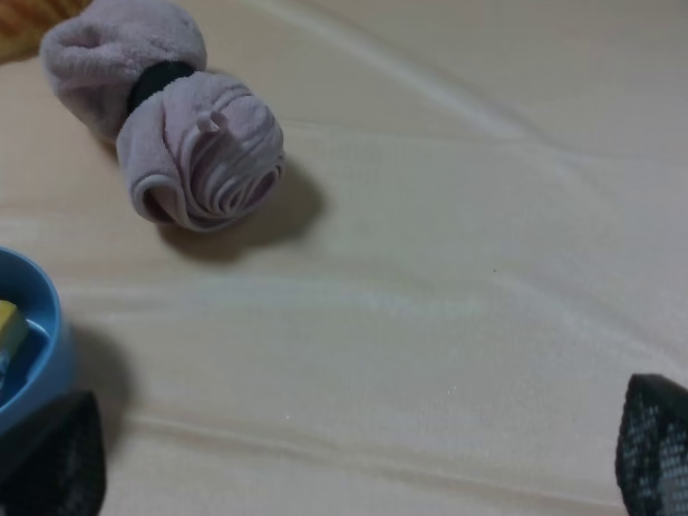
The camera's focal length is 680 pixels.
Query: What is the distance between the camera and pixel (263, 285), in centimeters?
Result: 43.3 cm
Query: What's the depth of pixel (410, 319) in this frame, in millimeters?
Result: 424 mm
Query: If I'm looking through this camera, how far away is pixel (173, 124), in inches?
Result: 15.8 in
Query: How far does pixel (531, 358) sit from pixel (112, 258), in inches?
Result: 10.7 in
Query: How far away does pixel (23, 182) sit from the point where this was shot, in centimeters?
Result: 47.0 cm
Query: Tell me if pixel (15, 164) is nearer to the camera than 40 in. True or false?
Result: true
